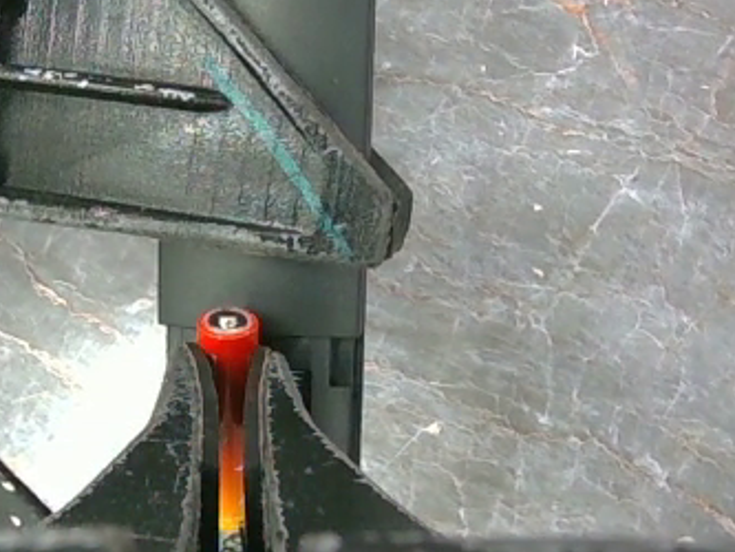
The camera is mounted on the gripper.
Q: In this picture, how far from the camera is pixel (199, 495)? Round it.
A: 9 centimeters.
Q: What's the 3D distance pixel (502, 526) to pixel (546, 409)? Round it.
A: 5 centimeters.
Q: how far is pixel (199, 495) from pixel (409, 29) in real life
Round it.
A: 31 centimeters.
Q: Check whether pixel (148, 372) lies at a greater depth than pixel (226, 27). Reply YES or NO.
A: YES.
